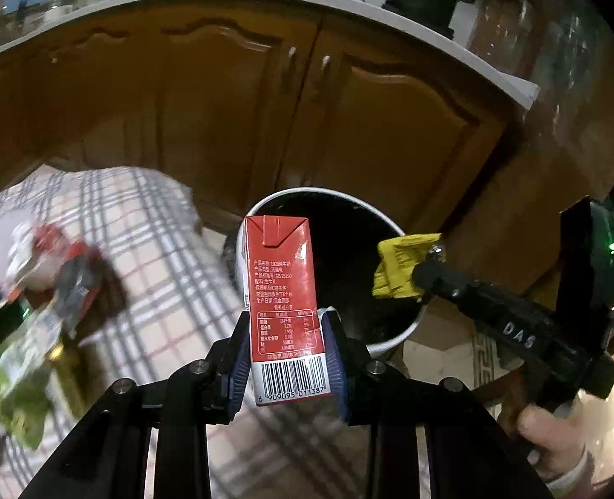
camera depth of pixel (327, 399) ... 18 cm
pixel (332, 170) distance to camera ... 62 cm
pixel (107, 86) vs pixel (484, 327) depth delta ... 40 cm
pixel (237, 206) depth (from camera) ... 77 cm
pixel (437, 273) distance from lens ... 17 cm
